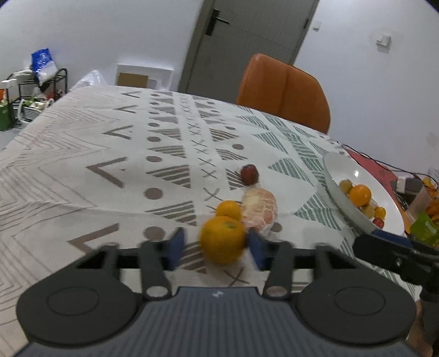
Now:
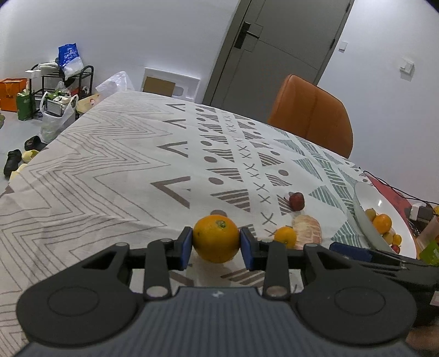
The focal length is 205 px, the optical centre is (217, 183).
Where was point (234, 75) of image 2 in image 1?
[207, 62]
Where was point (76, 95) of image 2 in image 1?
[51, 99]
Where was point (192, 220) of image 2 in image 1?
[123, 200]
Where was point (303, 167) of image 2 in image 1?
[265, 140]
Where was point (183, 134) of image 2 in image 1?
[131, 119]
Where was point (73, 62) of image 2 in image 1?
[47, 67]
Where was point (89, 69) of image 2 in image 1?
[63, 72]
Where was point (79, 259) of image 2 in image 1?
[18, 242]
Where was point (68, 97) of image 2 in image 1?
[44, 102]
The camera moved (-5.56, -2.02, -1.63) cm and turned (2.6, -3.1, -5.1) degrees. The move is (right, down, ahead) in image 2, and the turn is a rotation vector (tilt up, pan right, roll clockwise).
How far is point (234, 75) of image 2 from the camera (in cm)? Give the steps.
Match in image 1: (207, 62)
Lens distortion: too large to triangulate
Estimated depth ≈ 147.3 cm
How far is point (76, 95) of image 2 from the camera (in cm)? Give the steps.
Match in image 1: (51, 99)
Lens distortion: too large to triangulate
Estimated depth ≈ 112.6 cm
